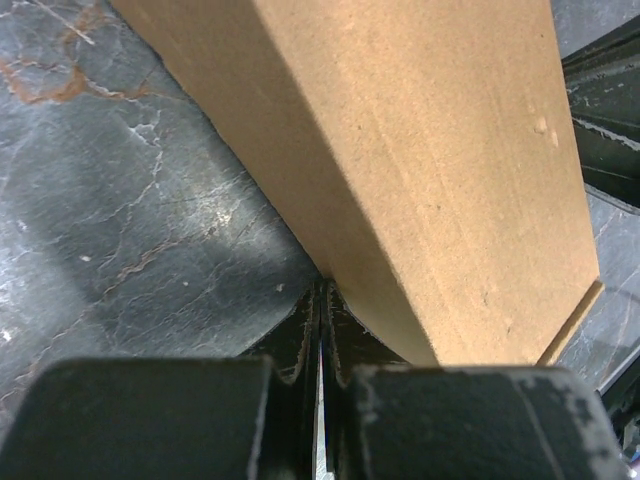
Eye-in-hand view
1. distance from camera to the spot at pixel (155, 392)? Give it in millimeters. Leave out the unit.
32
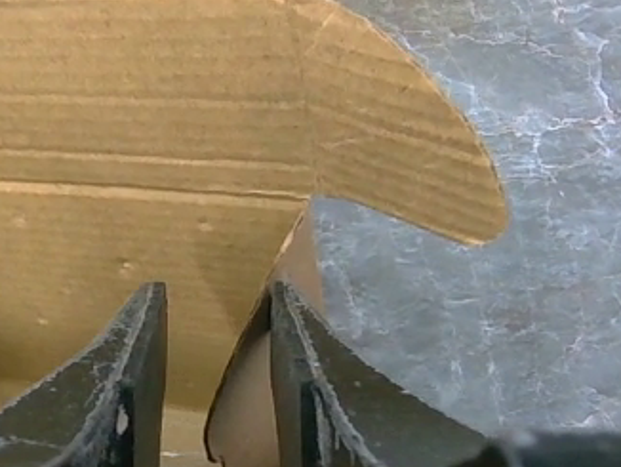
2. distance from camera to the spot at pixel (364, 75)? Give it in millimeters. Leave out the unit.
138
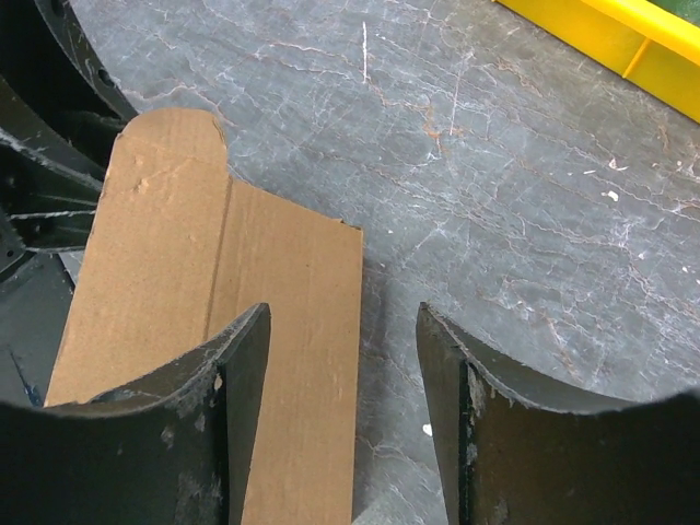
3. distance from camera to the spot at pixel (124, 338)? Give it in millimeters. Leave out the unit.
161
